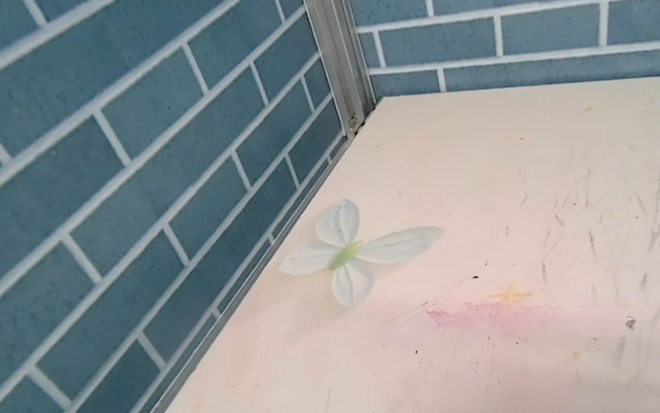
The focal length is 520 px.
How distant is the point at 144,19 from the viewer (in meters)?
0.392

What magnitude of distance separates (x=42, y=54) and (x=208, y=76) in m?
0.130

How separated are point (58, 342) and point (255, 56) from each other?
27.3cm

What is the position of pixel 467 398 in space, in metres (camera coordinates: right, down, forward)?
(0.071, 0.093, 0.250)

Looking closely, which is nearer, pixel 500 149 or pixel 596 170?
pixel 596 170

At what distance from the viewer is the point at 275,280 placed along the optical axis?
38.1 centimetres

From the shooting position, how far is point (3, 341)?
0.304 m

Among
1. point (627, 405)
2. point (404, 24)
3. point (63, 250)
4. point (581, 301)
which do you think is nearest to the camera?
point (627, 405)

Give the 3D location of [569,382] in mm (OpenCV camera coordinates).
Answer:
(119, 82, 237)

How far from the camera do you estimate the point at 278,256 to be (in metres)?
0.403

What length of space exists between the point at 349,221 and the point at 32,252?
20.5 cm

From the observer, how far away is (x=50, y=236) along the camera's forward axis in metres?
0.329

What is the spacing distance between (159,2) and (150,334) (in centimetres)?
21.6

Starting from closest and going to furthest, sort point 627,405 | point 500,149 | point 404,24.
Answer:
1. point 627,405
2. point 500,149
3. point 404,24

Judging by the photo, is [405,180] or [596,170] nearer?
[596,170]

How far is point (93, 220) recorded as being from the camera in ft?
1.158

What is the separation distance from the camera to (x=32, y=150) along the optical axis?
32.3cm

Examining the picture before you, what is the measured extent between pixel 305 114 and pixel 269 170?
0.273ft

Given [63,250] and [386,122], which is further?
[386,122]

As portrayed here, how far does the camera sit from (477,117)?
467 mm

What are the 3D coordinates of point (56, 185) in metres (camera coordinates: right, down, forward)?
(-0.158, -0.007, 0.334)

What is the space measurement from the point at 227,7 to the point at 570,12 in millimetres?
294

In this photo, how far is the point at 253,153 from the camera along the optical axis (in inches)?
19.19
